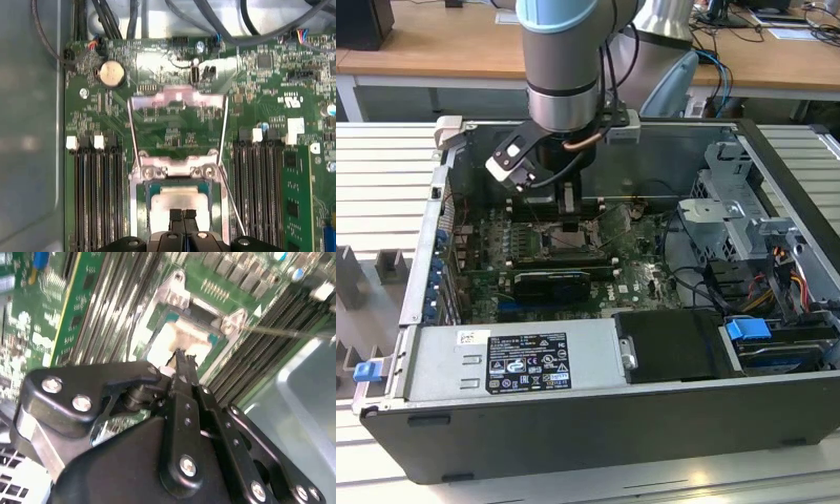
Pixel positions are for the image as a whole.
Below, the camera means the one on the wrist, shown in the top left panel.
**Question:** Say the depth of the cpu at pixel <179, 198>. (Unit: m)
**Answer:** Somewhere near 0.177 meters.

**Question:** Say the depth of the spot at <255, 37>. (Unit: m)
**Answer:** Somewhere near 0.185 meters.

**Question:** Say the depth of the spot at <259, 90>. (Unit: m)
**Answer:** Somewhere near 0.190 meters.

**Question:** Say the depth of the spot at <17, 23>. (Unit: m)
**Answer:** Somewhere near 0.139 meters.

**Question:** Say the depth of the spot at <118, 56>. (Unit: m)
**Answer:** Somewhere near 0.194 meters.

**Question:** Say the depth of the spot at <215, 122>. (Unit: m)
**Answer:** Somewhere near 0.189 meters.

